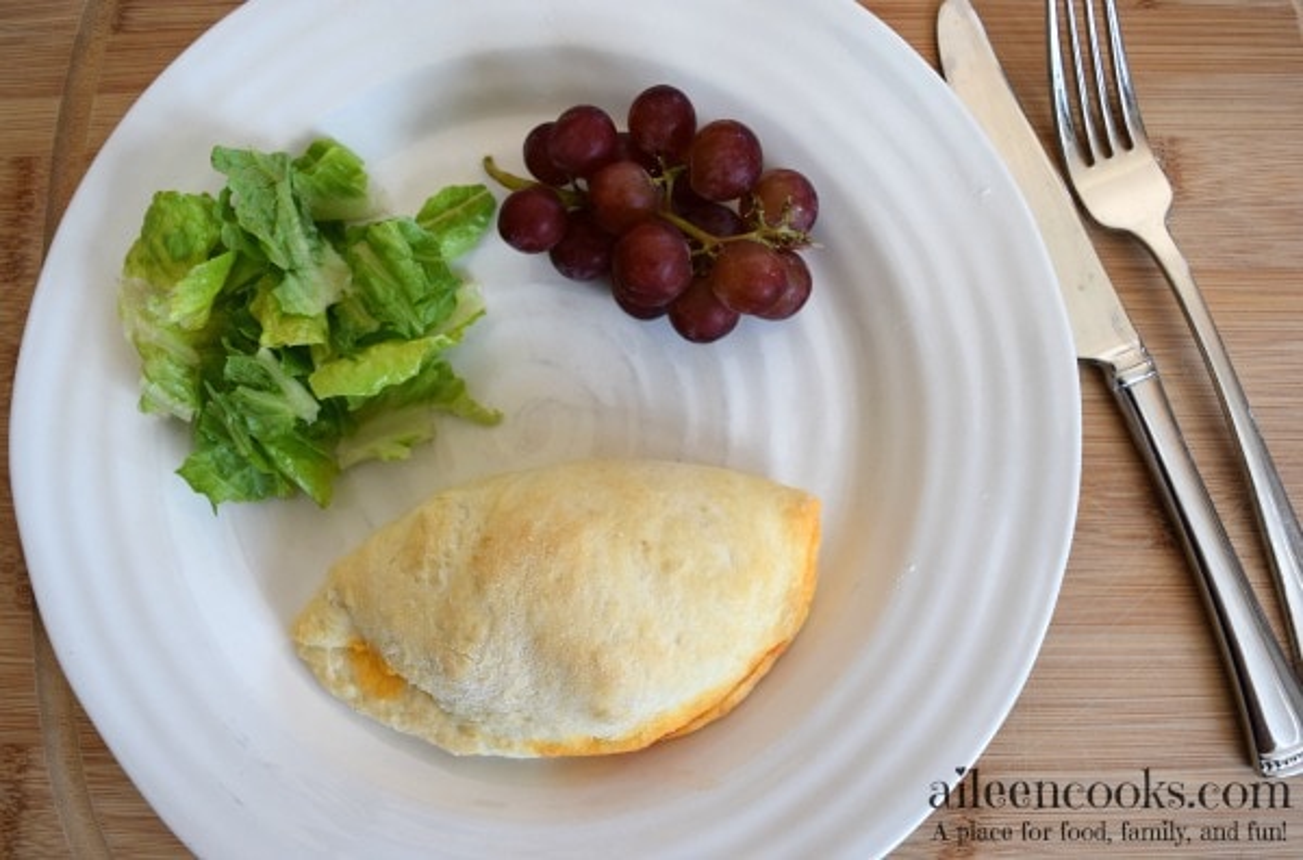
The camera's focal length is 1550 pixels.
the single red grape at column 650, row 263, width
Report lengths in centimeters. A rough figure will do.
~2 cm

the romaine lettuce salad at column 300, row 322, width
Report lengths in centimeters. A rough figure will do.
~10 cm

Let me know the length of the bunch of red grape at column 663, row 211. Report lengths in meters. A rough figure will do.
~0.09 m

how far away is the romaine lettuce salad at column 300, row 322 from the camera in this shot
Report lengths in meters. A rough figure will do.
~0.39 m

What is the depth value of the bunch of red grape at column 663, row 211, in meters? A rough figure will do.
~0.40 m

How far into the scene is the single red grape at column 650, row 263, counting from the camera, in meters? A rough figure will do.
~0.38 m

